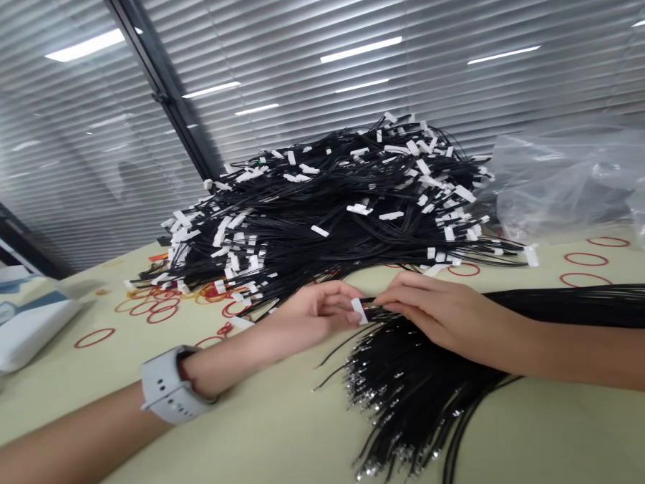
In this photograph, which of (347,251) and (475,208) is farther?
(475,208)

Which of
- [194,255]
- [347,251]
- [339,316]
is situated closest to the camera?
[339,316]

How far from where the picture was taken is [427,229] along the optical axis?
1.007 feet

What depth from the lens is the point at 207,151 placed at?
0.600 metres

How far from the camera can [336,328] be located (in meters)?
0.193

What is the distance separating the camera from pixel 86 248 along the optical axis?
98.8 cm

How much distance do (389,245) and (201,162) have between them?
57.9cm

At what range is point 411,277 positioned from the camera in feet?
0.646

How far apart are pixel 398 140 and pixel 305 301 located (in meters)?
0.468

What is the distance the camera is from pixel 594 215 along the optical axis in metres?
0.309

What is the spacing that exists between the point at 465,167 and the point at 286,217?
0.287 m

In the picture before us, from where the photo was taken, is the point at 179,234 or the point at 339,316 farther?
the point at 179,234

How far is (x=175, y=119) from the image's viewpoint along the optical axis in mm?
546

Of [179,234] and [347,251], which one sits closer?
[347,251]

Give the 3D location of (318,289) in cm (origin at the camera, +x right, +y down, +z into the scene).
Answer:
(-0.4, 5.9, 21.3)

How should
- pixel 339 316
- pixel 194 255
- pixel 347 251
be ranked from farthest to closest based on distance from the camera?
1. pixel 194 255
2. pixel 347 251
3. pixel 339 316

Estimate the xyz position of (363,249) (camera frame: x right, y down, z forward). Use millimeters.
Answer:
(60, 15, 325)

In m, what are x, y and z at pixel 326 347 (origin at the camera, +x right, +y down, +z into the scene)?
(0.004, 0.130, 0.210)

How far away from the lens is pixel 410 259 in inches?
12.38

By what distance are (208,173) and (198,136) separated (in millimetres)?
116

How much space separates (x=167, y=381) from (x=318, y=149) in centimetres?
46.2

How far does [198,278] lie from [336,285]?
275 mm

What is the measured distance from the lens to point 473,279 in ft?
0.876
